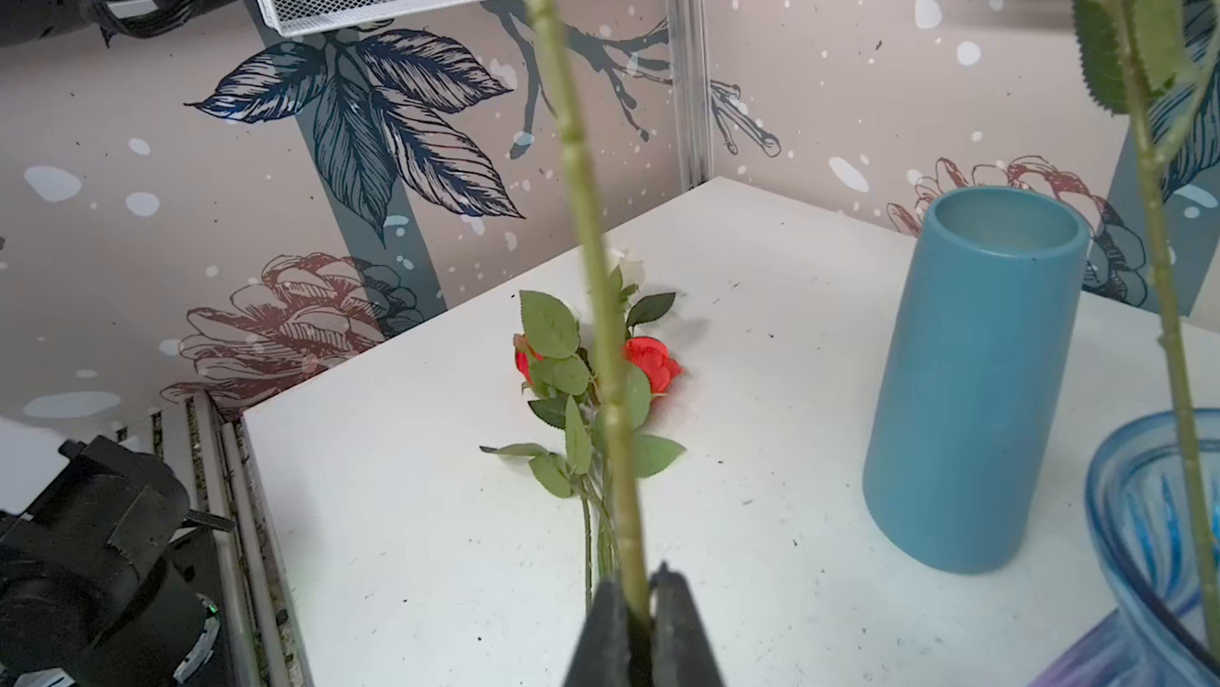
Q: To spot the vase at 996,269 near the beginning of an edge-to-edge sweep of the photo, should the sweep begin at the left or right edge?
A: Right.
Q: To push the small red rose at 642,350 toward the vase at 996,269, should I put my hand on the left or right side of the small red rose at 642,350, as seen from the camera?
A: Left.
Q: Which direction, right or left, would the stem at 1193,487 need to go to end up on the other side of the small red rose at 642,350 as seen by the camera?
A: Left.
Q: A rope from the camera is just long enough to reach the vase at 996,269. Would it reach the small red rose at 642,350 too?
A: No.
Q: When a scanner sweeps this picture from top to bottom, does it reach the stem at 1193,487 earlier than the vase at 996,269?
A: No.
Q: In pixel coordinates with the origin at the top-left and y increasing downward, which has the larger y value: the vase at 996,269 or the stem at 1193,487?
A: The stem.
